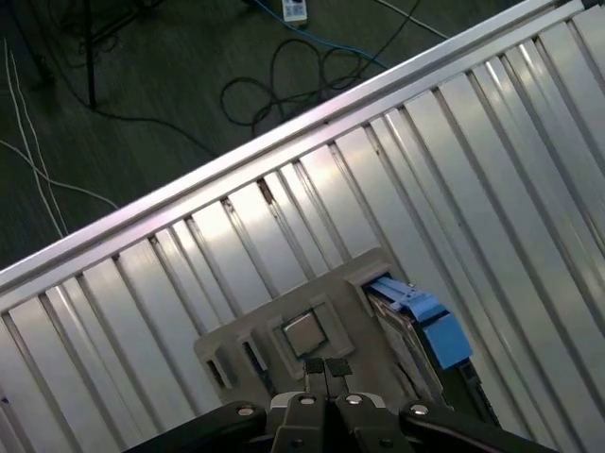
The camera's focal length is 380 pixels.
### Let me know the depth of the spot at (323, 92).
123 centimeters.

### how far apart the spot at (323, 92) and the spot at (216, 25)
41 centimeters.

### Along the viewing direction, how far away is the spot at (66, 95)?
120 centimeters.

